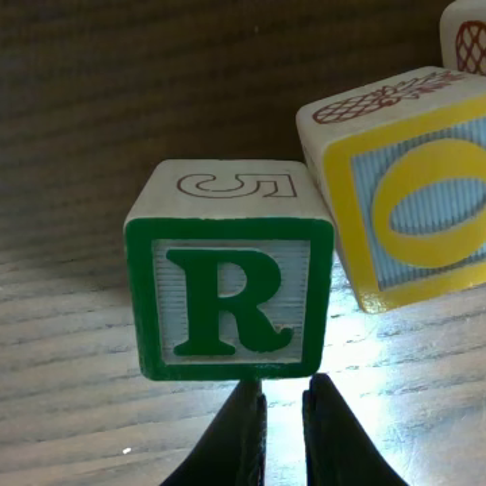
[request] How wide do my fingers need to spread to hold the block at (228, 222)?
1. 1.1 centimetres
2. 2.9 centimetres
3. 1.8 centimetres
4. 4.6 centimetres
[reply] 2.
